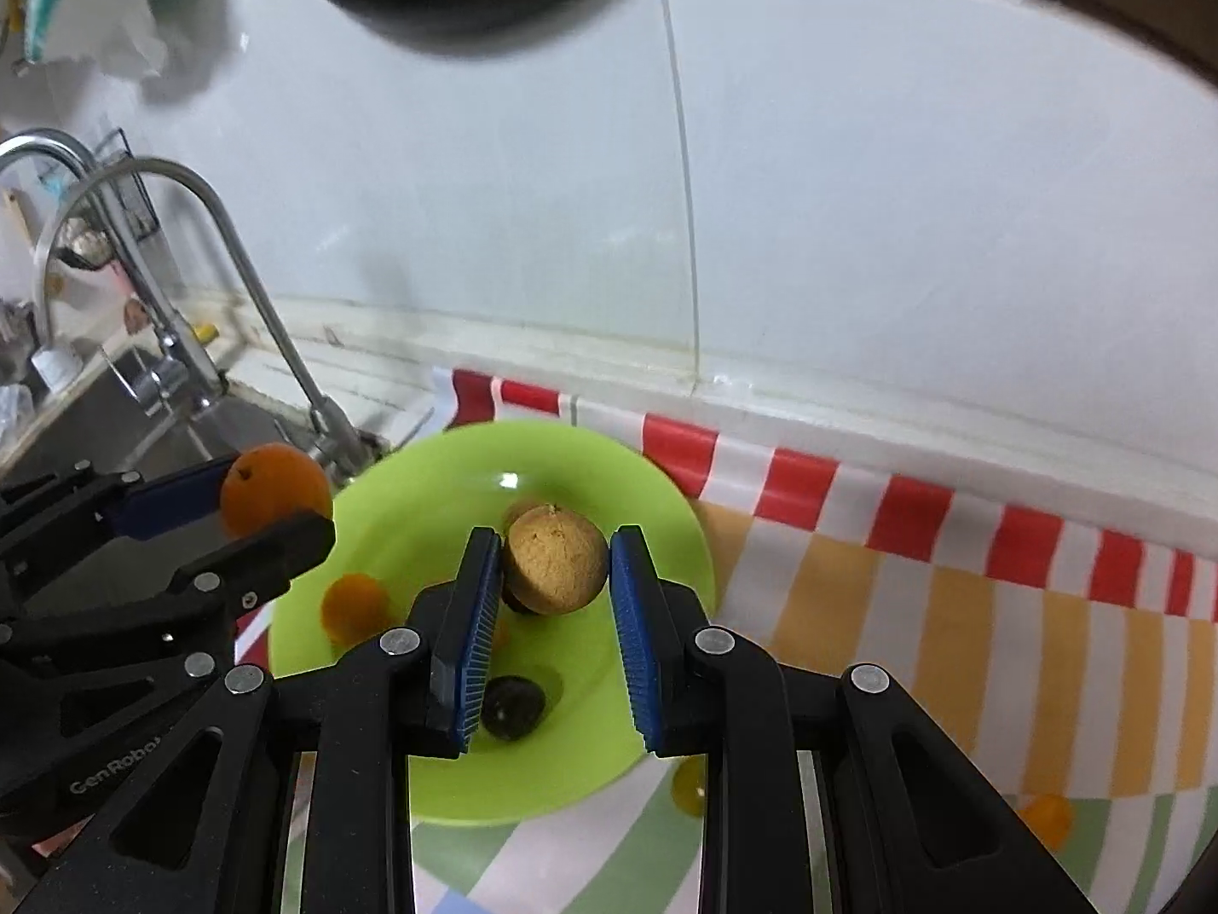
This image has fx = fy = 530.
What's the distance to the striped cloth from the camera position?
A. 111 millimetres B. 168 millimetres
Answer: B
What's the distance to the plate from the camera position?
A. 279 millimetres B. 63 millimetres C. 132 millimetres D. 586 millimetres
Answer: A
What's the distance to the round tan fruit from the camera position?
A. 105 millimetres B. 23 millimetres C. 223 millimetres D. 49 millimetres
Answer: A
